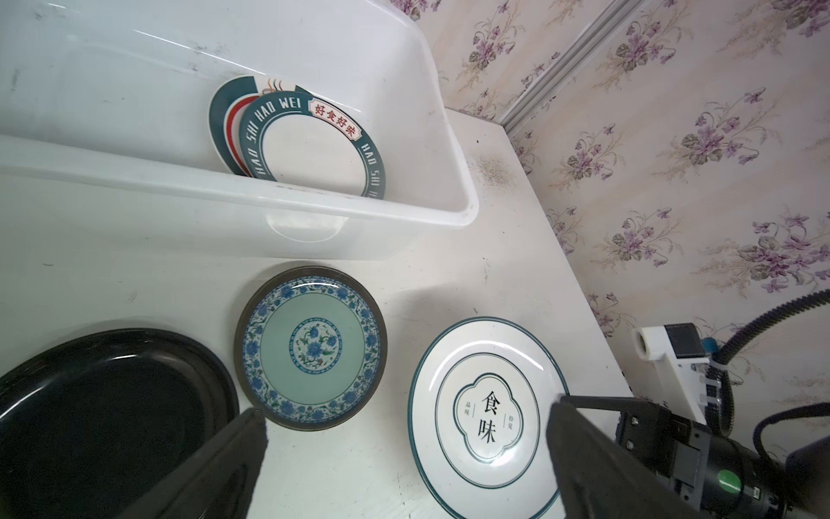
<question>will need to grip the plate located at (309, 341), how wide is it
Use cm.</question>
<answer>14.8</answer>
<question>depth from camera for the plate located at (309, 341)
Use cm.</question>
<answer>30.0</answer>
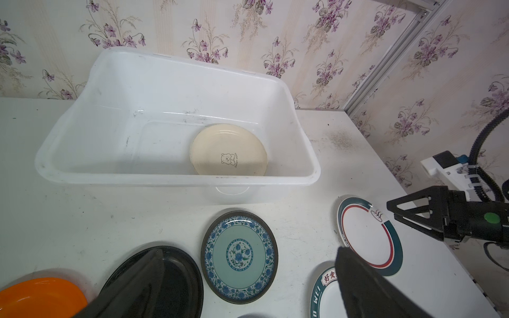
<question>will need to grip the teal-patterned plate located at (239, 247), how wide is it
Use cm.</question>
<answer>14.8</answer>
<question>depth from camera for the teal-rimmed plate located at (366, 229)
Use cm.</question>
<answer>47.2</answer>
